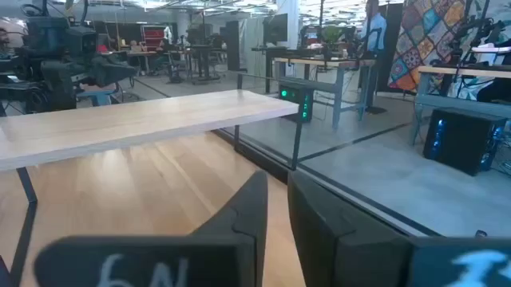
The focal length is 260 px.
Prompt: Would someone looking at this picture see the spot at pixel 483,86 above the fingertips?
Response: yes

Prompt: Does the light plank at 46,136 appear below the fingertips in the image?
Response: no

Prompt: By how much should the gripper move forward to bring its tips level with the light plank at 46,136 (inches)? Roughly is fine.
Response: approx. 7 in

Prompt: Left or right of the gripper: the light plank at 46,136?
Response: left

